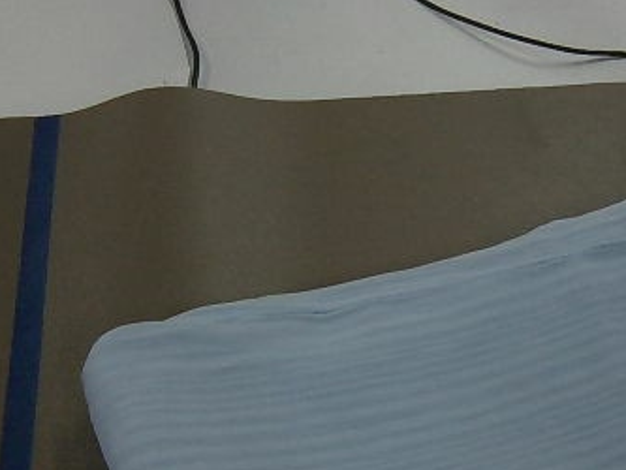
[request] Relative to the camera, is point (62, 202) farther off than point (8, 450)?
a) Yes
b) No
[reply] a
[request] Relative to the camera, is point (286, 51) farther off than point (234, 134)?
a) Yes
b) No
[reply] a
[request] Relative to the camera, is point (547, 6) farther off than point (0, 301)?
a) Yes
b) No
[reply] a
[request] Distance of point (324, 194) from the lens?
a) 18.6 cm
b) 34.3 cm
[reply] b
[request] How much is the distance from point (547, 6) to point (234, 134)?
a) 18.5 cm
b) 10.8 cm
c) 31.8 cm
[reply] c
